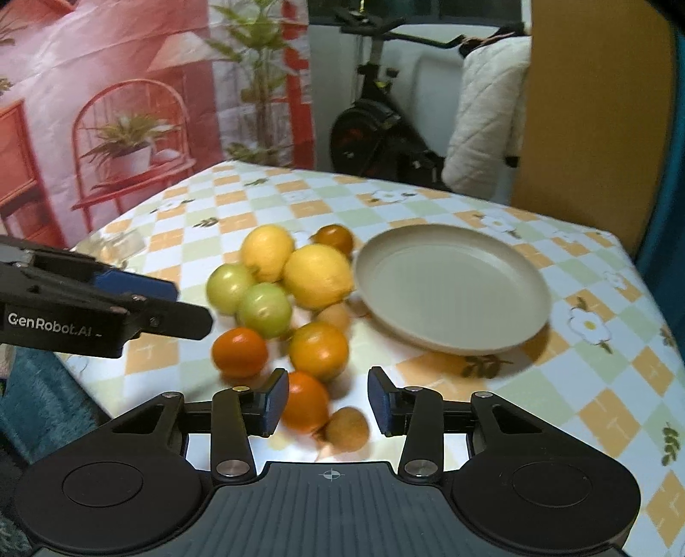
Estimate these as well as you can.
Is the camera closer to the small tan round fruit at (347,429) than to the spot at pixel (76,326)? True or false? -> false
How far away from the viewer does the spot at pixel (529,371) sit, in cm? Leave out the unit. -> 22.1
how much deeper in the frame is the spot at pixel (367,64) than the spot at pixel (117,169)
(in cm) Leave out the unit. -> 24.8
